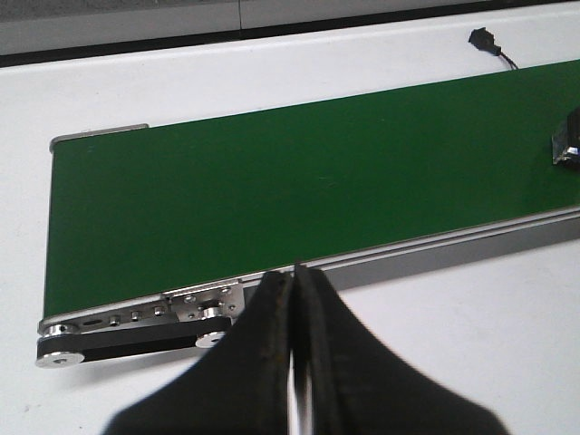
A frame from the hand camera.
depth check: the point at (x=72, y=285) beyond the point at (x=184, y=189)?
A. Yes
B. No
B

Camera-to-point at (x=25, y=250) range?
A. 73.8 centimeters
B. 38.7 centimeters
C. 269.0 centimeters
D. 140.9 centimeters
B

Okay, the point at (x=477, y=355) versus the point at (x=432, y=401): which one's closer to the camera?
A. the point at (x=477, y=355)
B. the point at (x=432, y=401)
B

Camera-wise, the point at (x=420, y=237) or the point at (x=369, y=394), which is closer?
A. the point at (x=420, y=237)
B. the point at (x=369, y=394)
B

